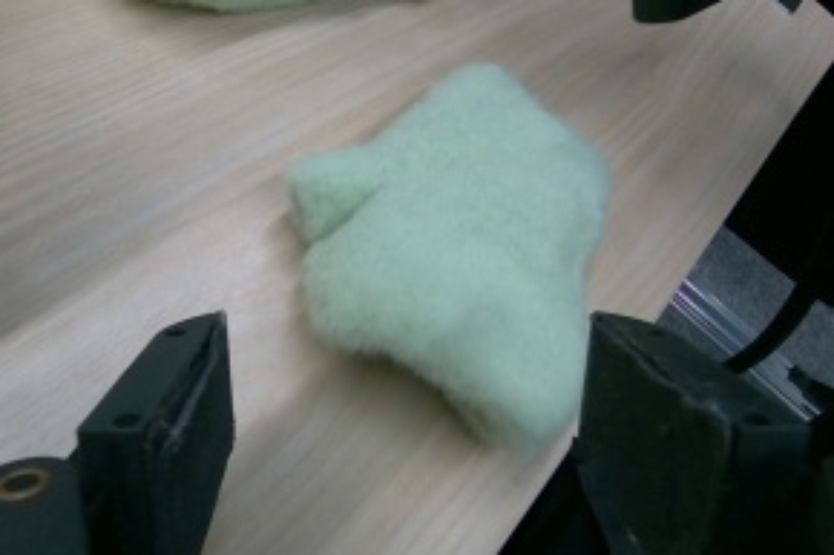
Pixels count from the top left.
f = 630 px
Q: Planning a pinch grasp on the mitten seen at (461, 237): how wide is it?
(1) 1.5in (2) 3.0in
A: 2
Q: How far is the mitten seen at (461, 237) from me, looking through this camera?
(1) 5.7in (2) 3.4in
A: 1
